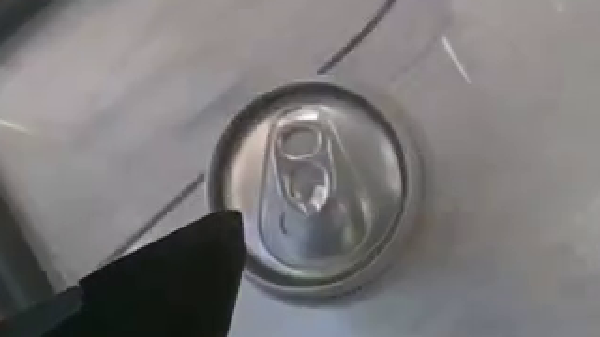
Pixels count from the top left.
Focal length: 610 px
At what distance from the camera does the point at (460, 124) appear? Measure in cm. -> 26.1 cm
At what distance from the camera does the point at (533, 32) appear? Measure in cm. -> 25.6 cm
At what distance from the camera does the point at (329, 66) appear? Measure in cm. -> 28.0 cm
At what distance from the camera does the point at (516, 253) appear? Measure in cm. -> 24.8 cm
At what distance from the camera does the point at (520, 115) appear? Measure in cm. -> 25.4 cm
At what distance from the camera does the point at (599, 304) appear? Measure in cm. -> 23.6 cm
